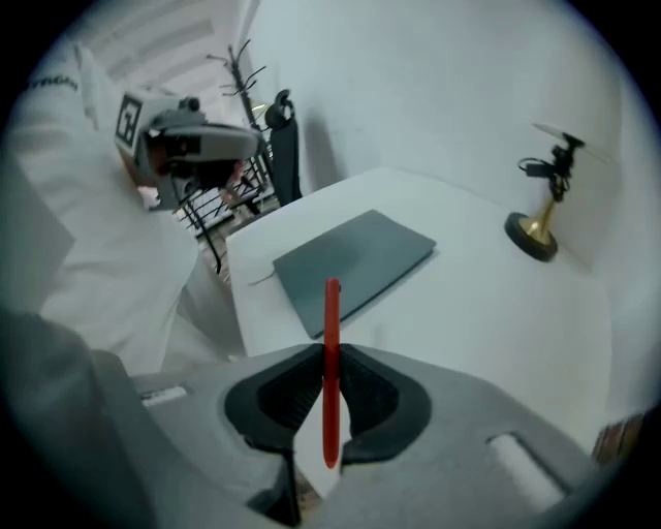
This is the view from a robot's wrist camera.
Of the spot at x=332, y=208 and the grey notebook at x=351, y=263, the camera is closer to the grey notebook at x=351, y=263.
The distance between the camera and the spot at x=394, y=314 comes out to 172 millimeters.
The z-distance from the camera to the thin red pen at x=331, y=342 is 109 millimeters.
The picture puts the spot at x=251, y=259 at a depth of 289 millimeters.
The Euclidean distance from the spot at x=394, y=314 to the grey notebook at x=351, y=263 measures 89 millimeters.
The picture puts the spot at x=317, y=205 at a depth of 399 millimeters.
Seen from the camera, the spot at x=211, y=203 lies at a depth of 2394 millimeters.
Between the thin red pen at x=331, y=342 and the spot at x=251, y=259, the distance is 249 millimeters.
